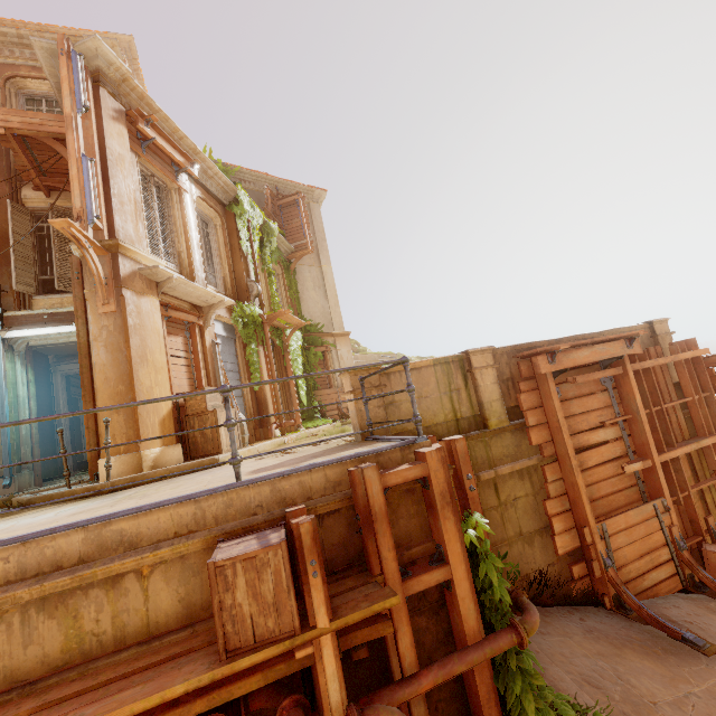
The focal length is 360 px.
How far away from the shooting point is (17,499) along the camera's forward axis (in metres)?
6.27

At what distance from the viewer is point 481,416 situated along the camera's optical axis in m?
6.59

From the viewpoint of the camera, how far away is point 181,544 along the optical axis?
10.1ft

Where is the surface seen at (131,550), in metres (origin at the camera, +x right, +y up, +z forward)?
(-1.95, -1.66, 3.07)

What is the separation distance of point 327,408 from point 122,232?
1177 cm

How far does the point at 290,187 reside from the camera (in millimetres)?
19297

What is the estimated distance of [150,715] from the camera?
258cm

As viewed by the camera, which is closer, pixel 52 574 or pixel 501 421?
pixel 52 574

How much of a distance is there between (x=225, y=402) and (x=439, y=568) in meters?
2.67

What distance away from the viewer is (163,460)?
7051 millimetres

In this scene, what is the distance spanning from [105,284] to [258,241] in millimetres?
7955

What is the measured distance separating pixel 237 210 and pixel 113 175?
5.38m

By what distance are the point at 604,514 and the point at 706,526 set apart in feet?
8.34

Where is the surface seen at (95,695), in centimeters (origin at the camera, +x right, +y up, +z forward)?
(-180, -231, 245)

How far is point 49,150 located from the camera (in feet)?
29.6

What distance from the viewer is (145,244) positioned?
8.51 m

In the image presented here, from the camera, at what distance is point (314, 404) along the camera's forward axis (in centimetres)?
1669

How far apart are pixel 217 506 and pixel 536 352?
5892mm

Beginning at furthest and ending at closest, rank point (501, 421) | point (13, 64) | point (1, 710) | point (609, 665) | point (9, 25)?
point (9, 25) → point (13, 64) → point (501, 421) → point (609, 665) → point (1, 710)

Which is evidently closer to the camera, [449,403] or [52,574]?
[52,574]

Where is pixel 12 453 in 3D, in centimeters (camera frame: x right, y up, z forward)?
(-839, -233, 870)

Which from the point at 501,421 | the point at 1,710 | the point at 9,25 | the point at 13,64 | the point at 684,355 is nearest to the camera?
the point at 1,710

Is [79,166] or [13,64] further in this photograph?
[13,64]
